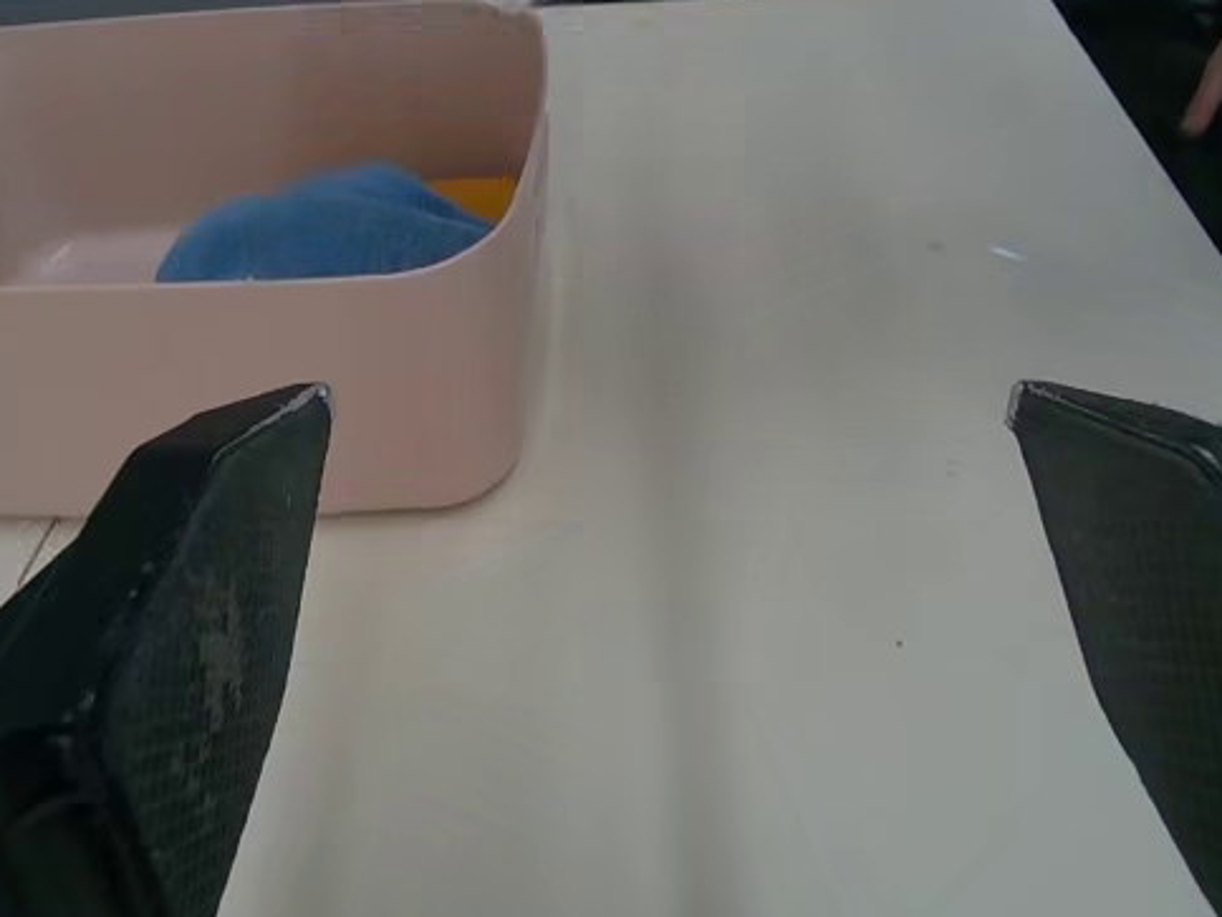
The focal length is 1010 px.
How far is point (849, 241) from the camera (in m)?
0.383
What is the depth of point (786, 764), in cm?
23.1
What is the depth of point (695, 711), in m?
0.244
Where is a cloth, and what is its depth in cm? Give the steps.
Pixel: (367, 218)
Edges: (184, 233), (469, 213)
Size in the image = sqrt((469 - 184)^2 + (233 - 213)^2) = 286 px
Physical size ≈ 8.6 cm
Depth = focal length * physical size / size in the image = 1010 * 8.6 / 286 = 30.4 cm
